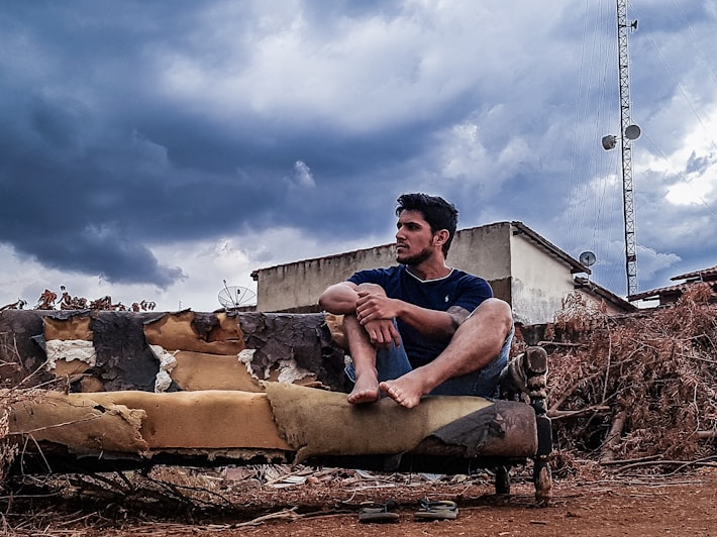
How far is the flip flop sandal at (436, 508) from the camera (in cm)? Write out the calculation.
Edges: (414, 512), (458, 514)
True size ≈ 17.3 cm
Apparent size = sqrt((458 - 414)^2 + (514 - 512)^2) = 44 px
Focal length ≈ 750 px
Depth = focal length * true size / apparent size = 750 * 17.3 / 44 = 294.9 cm
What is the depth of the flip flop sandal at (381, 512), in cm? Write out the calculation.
Edges: (358, 517), (399, 514)
True size ≈ 16.0 cm
Apparent size = sqrt((399 - 358)^2 + (517 - 514)^2) = 41 px
Depth = focal length * true size / apparent size = 750 * 16.0 / 41 = 292.7 cm
